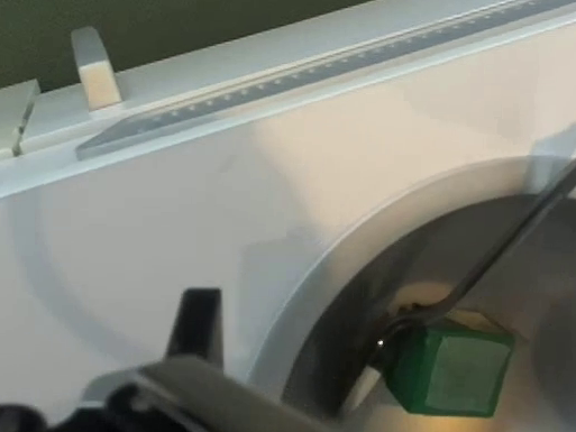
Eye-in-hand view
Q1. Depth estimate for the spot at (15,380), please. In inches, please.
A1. 8.2 in

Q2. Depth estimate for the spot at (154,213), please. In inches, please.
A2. 8.1 in

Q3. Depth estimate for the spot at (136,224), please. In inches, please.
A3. 8.1 in

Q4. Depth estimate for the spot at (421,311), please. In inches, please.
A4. 11.6 in

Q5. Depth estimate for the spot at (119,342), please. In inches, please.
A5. 8.3 in

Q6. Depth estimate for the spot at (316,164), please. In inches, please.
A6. 8.4 in

